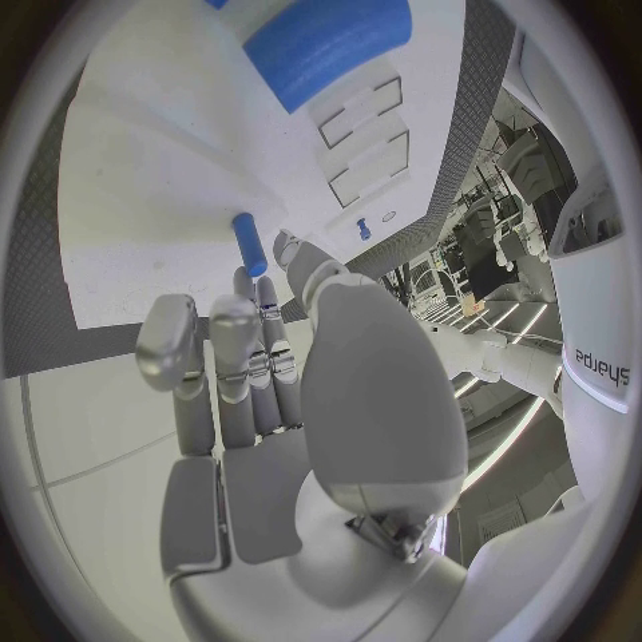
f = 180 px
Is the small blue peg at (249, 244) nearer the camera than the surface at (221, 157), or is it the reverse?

the surface at (221, 157)

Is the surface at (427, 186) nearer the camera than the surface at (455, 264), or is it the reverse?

the surface at (427, 186)

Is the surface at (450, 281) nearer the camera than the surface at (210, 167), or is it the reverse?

the surface at (210, 167)

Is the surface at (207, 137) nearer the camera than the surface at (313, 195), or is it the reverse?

the surface at (207, 137)

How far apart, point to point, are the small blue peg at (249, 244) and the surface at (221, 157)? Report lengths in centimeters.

~5.2 centimetres

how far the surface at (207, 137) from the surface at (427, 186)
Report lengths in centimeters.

~25.8 centimetres

